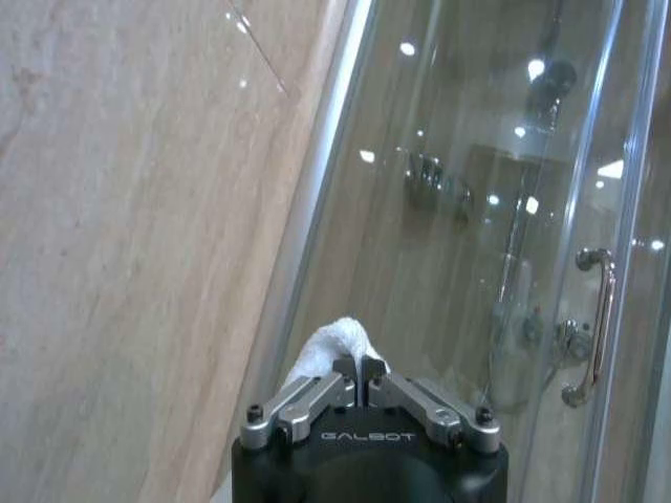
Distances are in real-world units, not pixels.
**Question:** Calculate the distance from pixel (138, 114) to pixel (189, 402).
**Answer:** 10.6 in

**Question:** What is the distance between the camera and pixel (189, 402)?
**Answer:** 17.1 in

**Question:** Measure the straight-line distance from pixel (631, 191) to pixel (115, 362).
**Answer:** 26.0 in

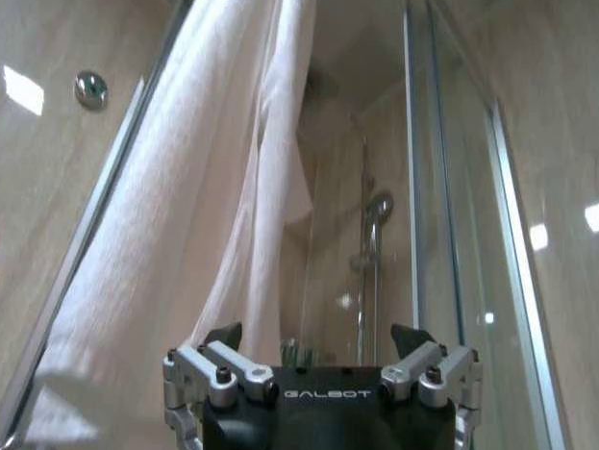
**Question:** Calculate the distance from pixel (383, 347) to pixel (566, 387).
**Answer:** 18.2 in

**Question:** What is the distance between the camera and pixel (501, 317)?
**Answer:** 30.6 in

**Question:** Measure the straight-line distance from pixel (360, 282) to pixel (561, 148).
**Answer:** 26.7 in

